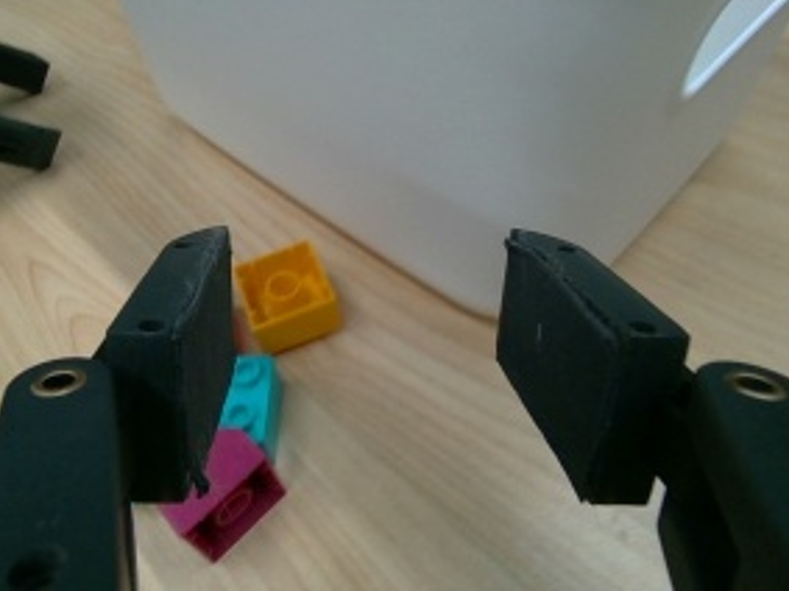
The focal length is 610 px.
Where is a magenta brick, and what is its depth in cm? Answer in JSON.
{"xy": [216, 517], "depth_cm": 18.0}
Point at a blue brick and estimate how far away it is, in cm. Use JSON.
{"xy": [257, 391], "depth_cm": 20.0}
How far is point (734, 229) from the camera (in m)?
0.235
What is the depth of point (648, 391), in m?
0.074
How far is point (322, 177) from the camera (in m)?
0.231
